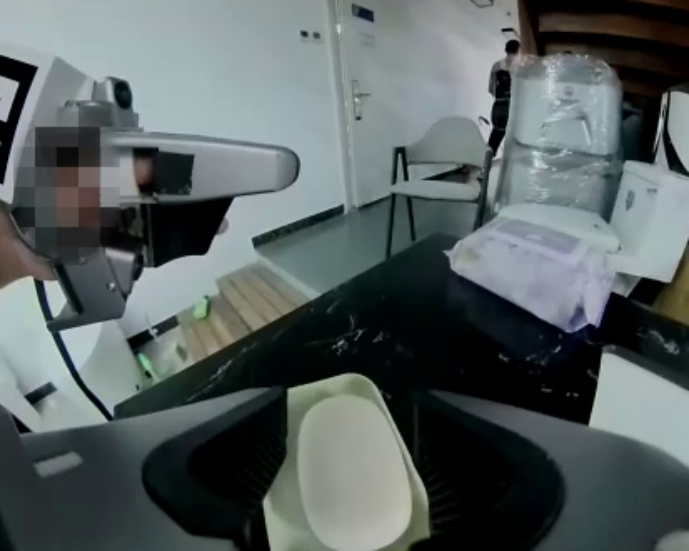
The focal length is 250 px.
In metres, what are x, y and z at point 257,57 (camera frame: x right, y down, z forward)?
(-0.584, -1.449, 1.326)

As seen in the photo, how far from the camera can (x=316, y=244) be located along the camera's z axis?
185.0 cm

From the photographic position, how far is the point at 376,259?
1593 millimetres

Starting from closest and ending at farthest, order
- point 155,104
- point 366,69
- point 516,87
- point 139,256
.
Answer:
point 139,256 < point 516,87 < point 155,104 < point 366,69

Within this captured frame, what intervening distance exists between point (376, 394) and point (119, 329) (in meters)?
1.668

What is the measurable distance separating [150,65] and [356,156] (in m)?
1.673

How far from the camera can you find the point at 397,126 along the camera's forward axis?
7.526 feet

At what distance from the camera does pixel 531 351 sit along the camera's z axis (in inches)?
7.64

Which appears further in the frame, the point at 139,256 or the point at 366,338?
the point at 366,338

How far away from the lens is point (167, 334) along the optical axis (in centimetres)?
144.4

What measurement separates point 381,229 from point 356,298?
1740 mm

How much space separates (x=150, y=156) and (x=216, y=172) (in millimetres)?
32

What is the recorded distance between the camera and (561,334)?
0.202 m

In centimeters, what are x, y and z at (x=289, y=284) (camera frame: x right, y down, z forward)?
(-35.5, 6.0, 161.3)

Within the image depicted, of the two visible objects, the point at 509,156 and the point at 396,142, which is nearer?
the point at 509,156

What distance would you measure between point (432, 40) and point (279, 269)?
2940 millimetres

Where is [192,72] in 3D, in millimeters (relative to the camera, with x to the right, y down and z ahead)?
(-915, -1209, 1137)

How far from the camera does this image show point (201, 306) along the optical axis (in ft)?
5.092

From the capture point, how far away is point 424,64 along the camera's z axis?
2167mm

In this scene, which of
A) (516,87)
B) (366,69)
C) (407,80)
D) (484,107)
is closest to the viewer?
(516,87)

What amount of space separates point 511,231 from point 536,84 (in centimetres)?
115.4

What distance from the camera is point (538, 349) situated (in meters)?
0.194

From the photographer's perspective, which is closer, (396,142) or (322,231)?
(322,231)
